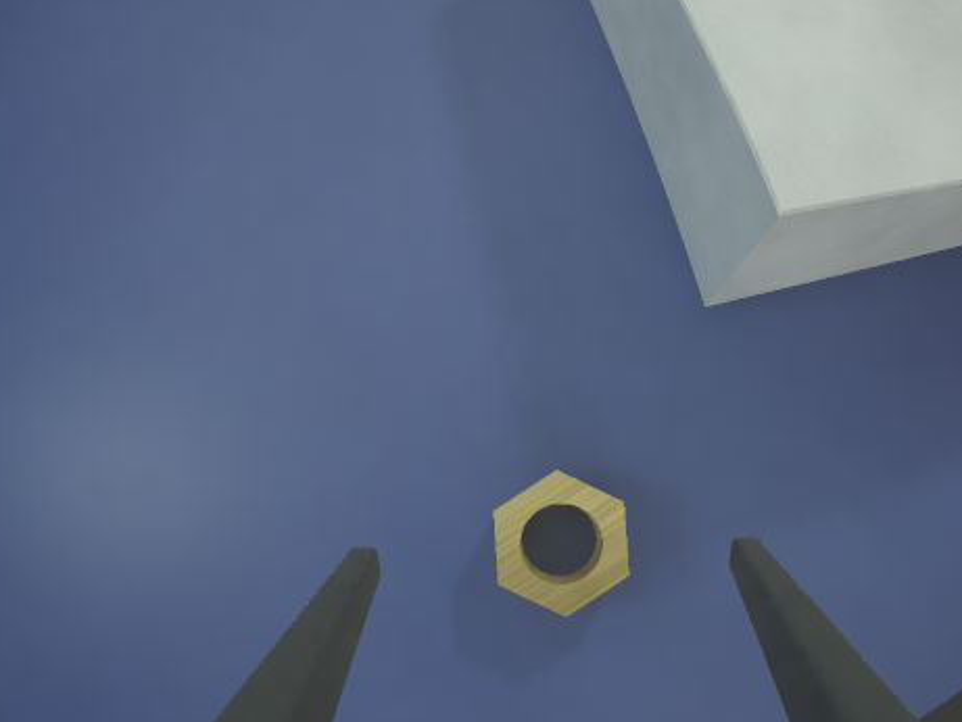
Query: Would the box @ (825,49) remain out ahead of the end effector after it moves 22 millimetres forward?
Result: yes
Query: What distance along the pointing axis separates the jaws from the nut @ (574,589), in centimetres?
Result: Roughly 2.1 centimetres.
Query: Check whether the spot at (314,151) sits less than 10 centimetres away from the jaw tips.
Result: no
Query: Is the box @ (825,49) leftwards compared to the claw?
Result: no
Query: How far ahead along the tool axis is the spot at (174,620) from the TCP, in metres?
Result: Around 0.024 metres to go.
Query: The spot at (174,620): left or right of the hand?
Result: Pretty sure it's left.
